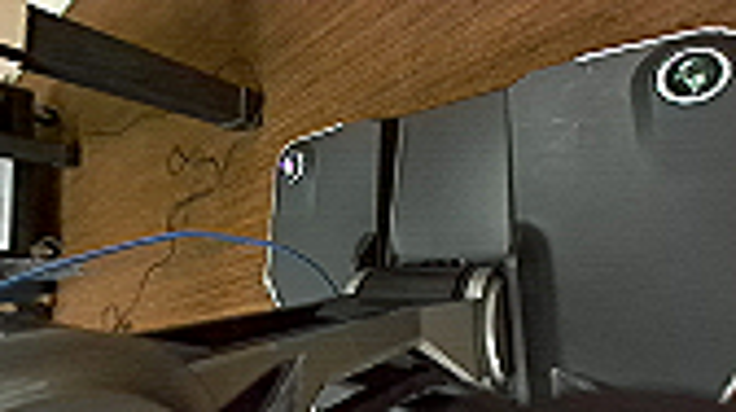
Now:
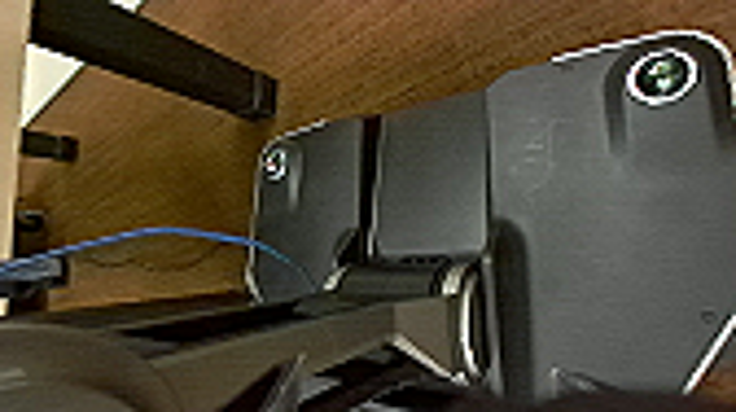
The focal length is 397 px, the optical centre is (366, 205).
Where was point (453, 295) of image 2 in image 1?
[478, 300]
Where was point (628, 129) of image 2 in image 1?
[656, 130]
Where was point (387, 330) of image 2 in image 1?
[413, 335]
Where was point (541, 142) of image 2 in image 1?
[565, 144]
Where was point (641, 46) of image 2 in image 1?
[667, 45]
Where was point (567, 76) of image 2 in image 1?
[592, 76]
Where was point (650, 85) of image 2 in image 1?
[679, 85]
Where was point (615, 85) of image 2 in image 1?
[642, 85]
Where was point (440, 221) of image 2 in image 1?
[460, 224]
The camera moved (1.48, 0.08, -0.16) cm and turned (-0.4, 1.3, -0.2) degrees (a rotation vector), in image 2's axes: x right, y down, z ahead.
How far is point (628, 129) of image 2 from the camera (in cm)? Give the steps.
In image 1: (656, 130)
Lens distortion: small
Without the rotation = (656, 130) rotated by (0.4, -1.3, 0.2) degrees = (643, 129)
Parallax in x = 643 - 628 = 15 px
Pixels from centre = 643 - 366 = 277 px
Depth = (focal length · move right - pixels from centre · move ahead) / parallax = (397 · 1.48 - 277 · (-0.16)) / 15 = (587.56 - (-44.32)) / 15 = 631.88 / 15 = 42.1 cm
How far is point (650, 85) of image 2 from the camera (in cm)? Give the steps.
In image 1: (679, 85)
Lens distortion: small
Without the rotation = (679, 85) rotated by (0.4, -1.3, 0.2) degrees = (666, 85)
Parallax in x = 666 - 650 = 16 px
Pixels from centre = 666 - 366 = 300 px
Depth = (focal length · move right - pixels from centre · move ahead) / parallax = (397 · 1.48 - 300 · (-0.16)) / 16 = (587.56 - (-48)) / 16 = 635.56 / 16 = 39.7 cm
